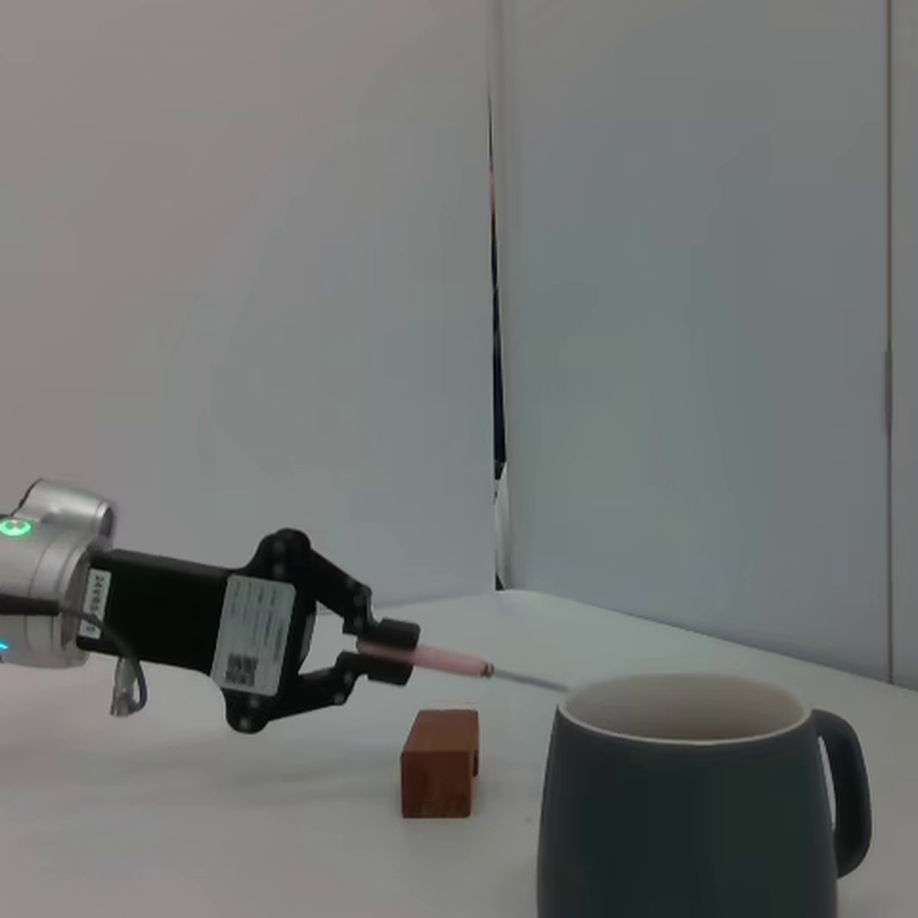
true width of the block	1.3 in
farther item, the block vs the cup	The block
